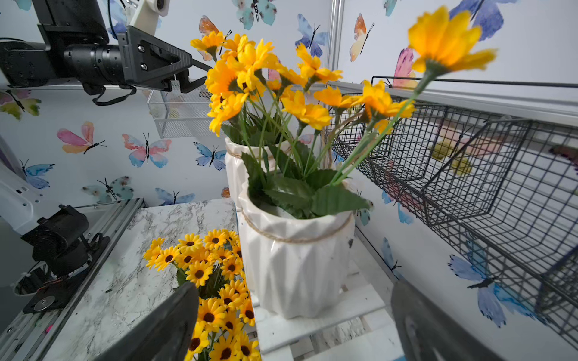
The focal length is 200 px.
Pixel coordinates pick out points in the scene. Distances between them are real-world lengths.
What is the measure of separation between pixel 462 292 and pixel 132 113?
0.98 meters

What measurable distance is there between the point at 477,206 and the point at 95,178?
3.465 ft

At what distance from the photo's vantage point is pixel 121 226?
2.124 feet

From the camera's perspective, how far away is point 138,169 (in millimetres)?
742

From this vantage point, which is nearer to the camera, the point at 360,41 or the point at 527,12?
the point at 527,12

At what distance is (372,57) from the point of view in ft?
1.80

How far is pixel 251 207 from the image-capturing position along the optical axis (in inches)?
5.23

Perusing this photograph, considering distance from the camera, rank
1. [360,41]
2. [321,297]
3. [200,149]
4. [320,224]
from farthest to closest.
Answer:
[200,149], [360,41], [321,297], [320,224]

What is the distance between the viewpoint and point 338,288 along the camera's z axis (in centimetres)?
15.2

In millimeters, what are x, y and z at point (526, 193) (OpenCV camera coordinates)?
(317, 18, 270)

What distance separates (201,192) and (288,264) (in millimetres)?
805

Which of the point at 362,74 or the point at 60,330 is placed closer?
the point at 60,330

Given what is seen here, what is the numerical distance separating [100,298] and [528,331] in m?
0.78

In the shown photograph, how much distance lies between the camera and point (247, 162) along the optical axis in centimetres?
15.9

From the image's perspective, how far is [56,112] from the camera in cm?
60.6

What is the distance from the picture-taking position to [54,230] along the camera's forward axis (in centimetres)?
42.1

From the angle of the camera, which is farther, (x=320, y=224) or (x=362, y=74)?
(x=362, y=74)

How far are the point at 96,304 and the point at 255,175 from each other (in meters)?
0.55

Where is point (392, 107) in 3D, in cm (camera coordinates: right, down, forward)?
(5.9, -3.9, 11.7)

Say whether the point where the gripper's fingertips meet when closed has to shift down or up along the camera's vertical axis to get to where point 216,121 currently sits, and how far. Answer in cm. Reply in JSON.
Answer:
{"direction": "up", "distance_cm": 9.0}

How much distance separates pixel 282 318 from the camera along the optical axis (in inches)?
6.00

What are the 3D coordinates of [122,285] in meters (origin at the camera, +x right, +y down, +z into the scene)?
(-0.397, 0.233, 0.476)

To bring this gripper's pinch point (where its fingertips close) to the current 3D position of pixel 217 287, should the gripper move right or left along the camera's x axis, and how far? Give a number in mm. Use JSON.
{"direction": "left", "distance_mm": 114}

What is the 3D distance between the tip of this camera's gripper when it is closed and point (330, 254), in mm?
44

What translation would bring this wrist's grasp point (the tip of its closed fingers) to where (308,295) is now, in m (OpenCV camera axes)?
(0.012, 0.025, 0.046)

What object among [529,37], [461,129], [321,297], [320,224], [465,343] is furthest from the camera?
[461,129]

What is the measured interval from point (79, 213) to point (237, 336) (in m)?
0.50
